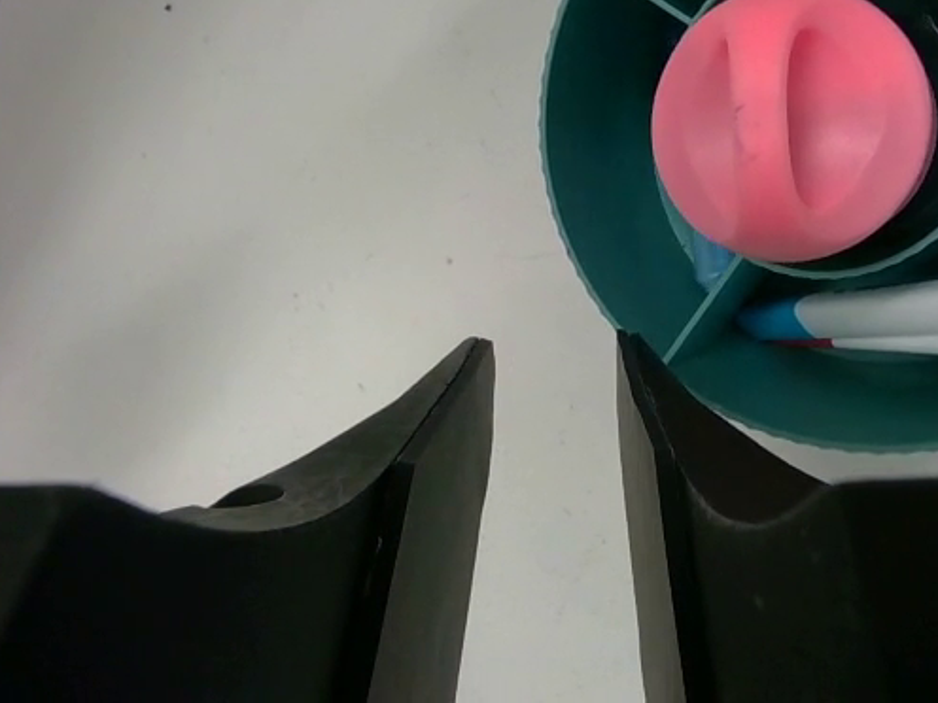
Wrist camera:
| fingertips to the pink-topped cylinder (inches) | 2.7 |
